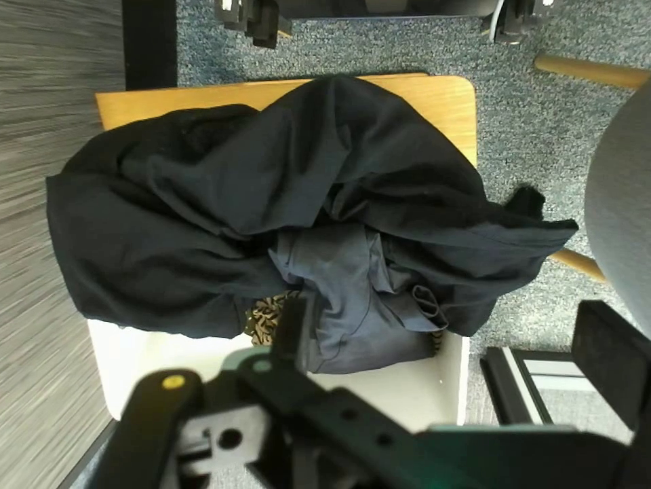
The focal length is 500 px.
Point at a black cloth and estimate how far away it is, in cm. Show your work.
Location: (239, 183)
Endpoints: (47, 209), (499, 205)
Apparent span = √((499 − 47)² + (209 − 205)²) = 452 px
Real span ≈ 35.6 cm
Depth = focal length × real span ÷ apparent span = 500 × 35.6 ÷ 452 = 39.4 cm
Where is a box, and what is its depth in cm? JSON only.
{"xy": [402, 394], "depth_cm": 57.2}
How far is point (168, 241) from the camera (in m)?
0.41
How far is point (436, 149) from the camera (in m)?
0.41
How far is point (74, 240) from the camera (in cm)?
39.3
